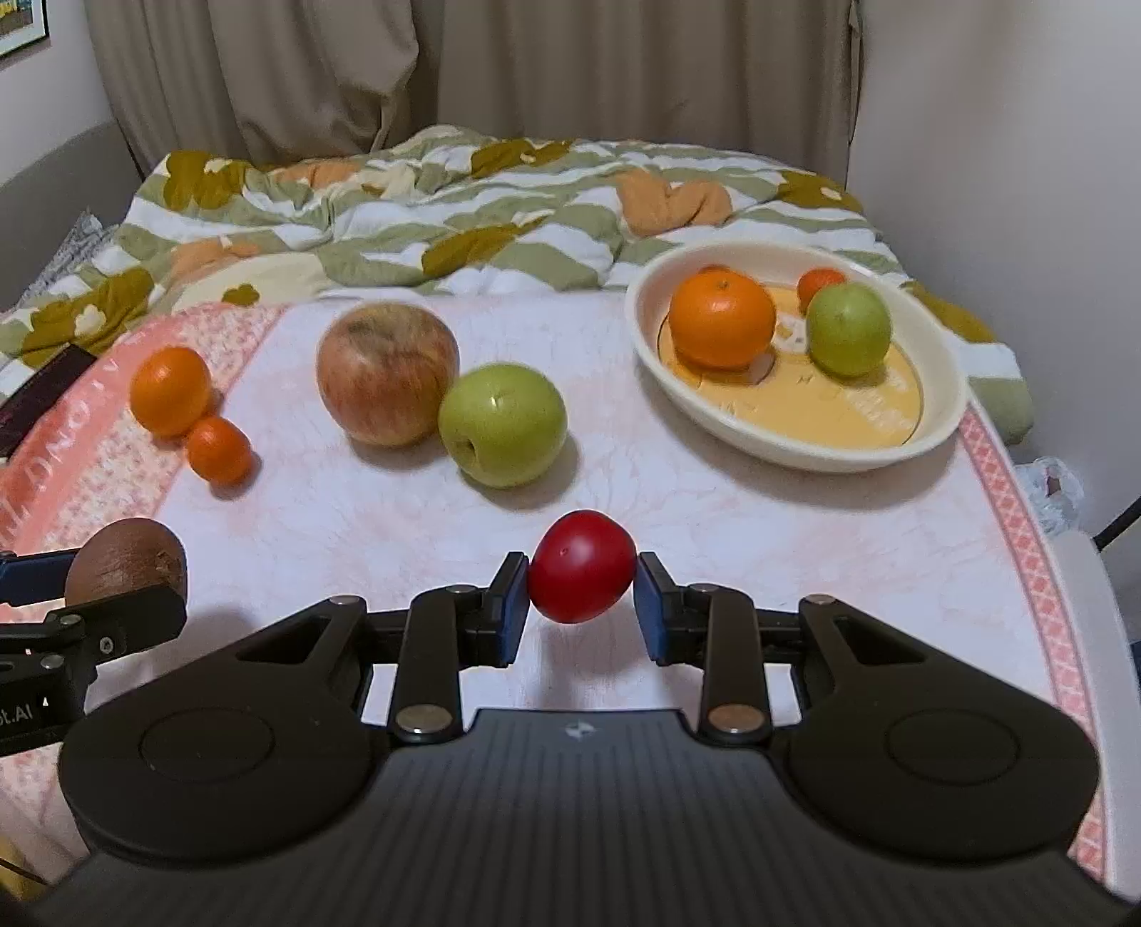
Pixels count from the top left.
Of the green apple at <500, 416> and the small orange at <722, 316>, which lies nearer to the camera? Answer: the green apple
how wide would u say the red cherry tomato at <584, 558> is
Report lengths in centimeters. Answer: 2.5 centimeters
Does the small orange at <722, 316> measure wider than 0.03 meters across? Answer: yep
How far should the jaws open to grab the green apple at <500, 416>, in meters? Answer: 0.054 meters
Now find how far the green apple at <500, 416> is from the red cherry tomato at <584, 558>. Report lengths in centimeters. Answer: 9.4 centimeters
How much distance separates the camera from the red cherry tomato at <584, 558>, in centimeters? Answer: 13.1 centimeters
